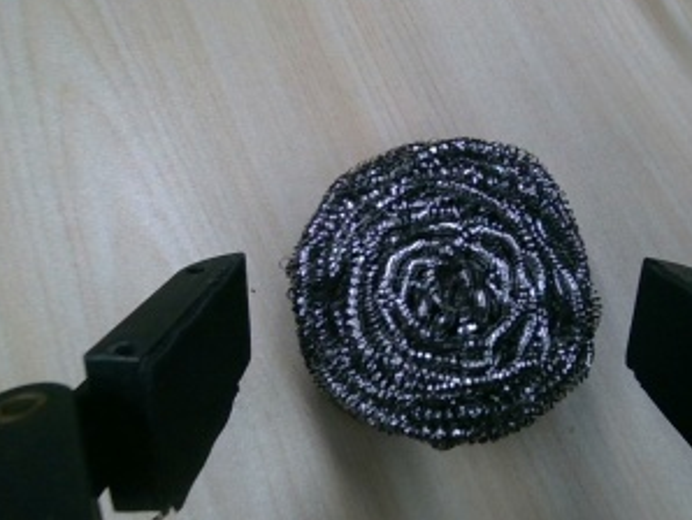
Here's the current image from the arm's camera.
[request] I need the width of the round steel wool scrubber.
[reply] 5cm.
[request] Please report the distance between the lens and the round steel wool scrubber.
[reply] 9cm.
